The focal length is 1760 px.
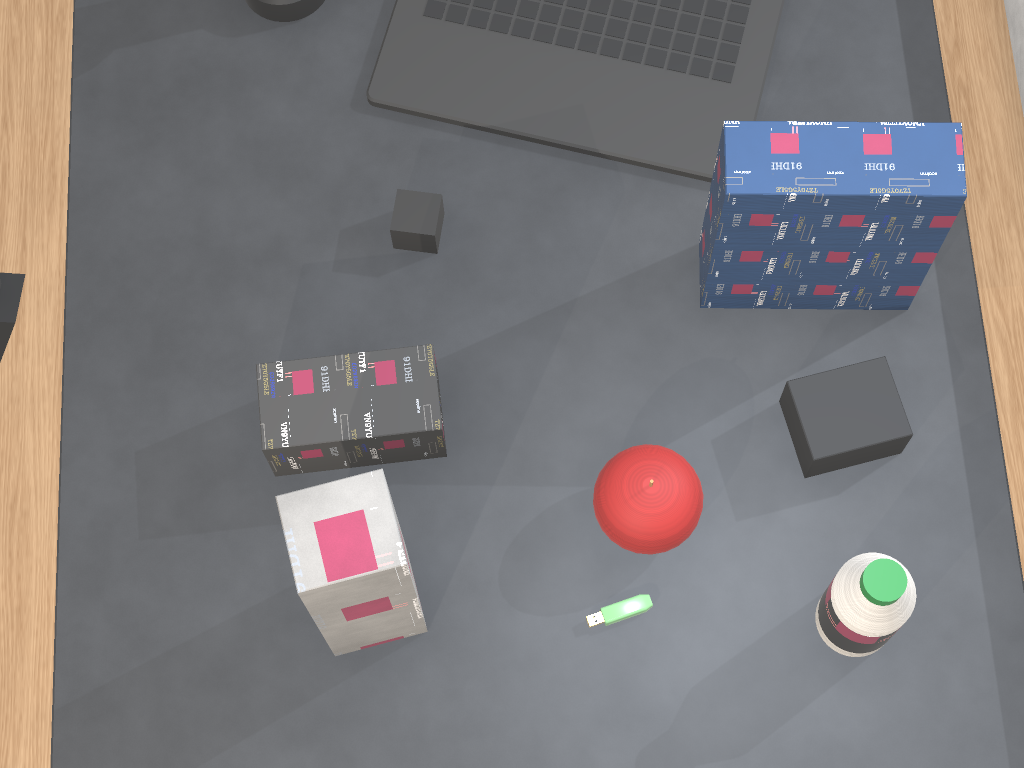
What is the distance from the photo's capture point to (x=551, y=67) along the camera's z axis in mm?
1458

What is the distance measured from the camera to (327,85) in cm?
147.0

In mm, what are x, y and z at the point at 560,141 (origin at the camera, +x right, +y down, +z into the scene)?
(39, -197, 1436)

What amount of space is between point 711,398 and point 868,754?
0.293m

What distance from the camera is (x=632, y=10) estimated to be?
4.839 ft

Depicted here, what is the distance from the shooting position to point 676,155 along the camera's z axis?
142.9cm

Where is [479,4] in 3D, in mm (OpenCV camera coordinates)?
(-27, -318, 1478)

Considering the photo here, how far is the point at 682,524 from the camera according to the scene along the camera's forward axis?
4.193 feet

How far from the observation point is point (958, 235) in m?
1.415

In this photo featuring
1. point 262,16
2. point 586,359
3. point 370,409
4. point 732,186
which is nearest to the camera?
point 732,186

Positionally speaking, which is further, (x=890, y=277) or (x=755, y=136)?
(x=890, y=277)

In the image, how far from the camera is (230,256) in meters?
1.419

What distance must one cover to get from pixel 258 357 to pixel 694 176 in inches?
14.95

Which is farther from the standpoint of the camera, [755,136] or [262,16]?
[262,16]

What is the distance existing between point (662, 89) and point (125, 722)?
65.6 centimetres

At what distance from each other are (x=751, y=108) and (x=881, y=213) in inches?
9.82

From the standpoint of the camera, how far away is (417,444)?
132.2 centimetres

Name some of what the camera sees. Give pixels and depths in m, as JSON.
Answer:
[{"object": "box", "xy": [828, 213], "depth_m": 1.227}, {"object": "cube", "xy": [417, 221], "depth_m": 1.387}]
